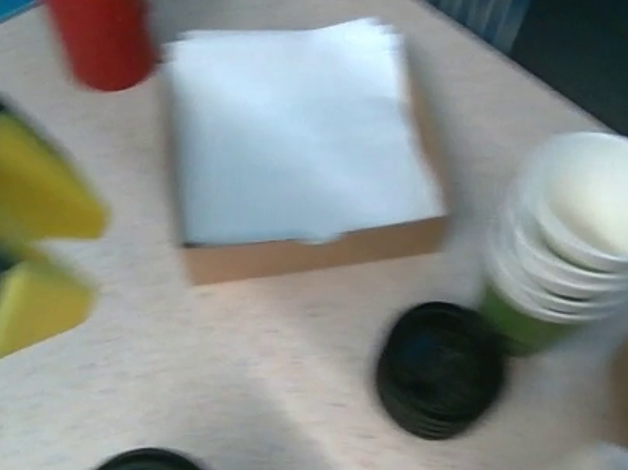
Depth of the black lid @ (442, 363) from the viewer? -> roughly 429 mm
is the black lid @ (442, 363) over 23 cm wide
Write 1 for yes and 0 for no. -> 0
